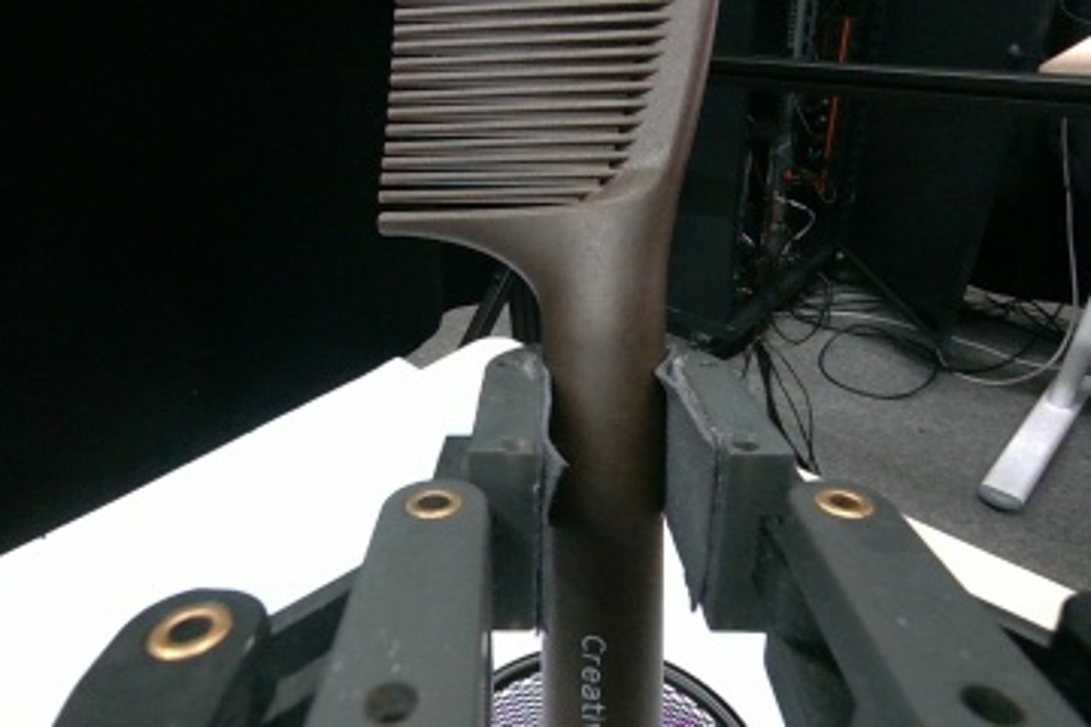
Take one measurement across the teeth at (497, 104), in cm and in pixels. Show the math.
True span ≈ 3.9 cm
Opposite edges: (389, 104), (643, 104)
Span in the image = 643 − 389 = 254 px
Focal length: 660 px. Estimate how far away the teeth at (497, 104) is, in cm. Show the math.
Distance = focal length × true span / span in the image = 660 × 3.9 / 254 = 10.1 cm
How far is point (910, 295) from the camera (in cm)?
154.6
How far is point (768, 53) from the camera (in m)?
1.433
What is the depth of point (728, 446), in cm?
7.4
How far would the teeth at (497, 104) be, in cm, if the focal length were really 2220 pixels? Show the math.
Distance = focal length × true span / span in the image = 2220 × 3.9 / 254 = 34.1 cm
